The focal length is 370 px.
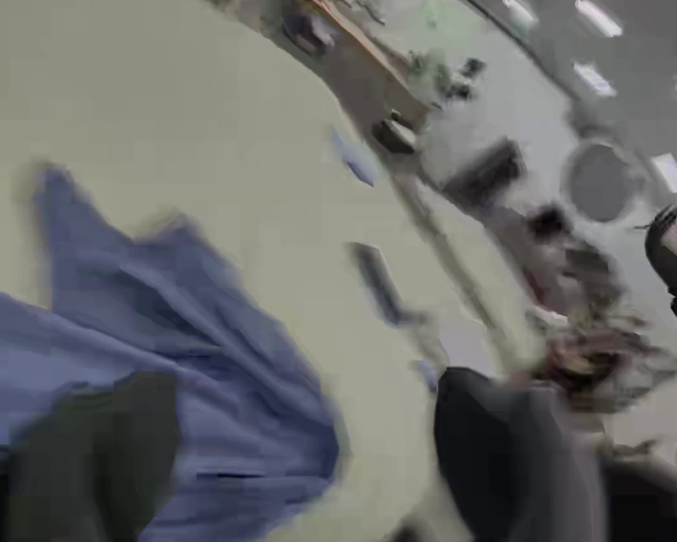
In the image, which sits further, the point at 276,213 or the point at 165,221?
the point at 276,213

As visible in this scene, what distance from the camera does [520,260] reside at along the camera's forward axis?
3.50 metres

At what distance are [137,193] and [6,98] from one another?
20.2 centimetres

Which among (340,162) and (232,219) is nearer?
(232,219)

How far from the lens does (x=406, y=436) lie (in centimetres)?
57.0

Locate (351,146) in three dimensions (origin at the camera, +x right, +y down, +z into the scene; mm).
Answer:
(49, -413, 1194)

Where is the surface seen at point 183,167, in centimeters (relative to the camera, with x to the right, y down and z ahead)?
(-22.1, -14.3, 48.2)

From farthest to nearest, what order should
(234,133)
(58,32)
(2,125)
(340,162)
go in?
(340,162) > (234,133) > (58,32) > (2,125)

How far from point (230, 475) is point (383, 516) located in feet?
0.81

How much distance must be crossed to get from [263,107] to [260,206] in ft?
1.20

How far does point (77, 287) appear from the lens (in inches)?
11.23

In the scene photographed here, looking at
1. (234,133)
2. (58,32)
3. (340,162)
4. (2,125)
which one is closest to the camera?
(2,125)

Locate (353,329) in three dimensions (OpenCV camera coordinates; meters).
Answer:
(0.025, 0.098, 0.612)

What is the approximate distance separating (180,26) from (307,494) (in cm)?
95.3

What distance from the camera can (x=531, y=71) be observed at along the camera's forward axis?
4752mm

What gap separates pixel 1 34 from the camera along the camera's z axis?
0.892 ft

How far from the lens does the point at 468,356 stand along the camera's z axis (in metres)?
0.96

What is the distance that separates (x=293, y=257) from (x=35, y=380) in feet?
1.37

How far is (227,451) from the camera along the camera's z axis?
33.4 cm

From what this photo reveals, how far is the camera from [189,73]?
0.62 meters

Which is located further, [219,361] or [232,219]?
[232,219]

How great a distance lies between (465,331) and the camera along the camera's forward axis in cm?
105.7

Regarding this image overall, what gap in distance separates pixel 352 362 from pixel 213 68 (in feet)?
2.21
